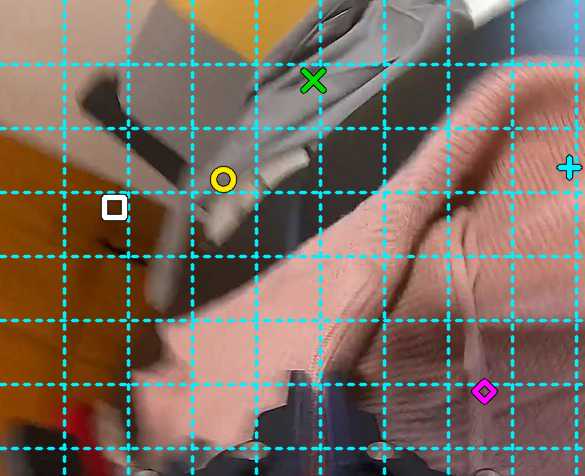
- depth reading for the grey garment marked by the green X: 22.6 in.
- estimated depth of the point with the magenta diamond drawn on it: 4.0 in.
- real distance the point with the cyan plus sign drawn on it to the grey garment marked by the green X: 21.1 in.
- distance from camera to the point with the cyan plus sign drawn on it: 4.1 in.
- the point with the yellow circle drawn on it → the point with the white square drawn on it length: 31.3 in.
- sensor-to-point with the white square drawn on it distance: 52.1 in.
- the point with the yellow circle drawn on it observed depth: 30.4 in.
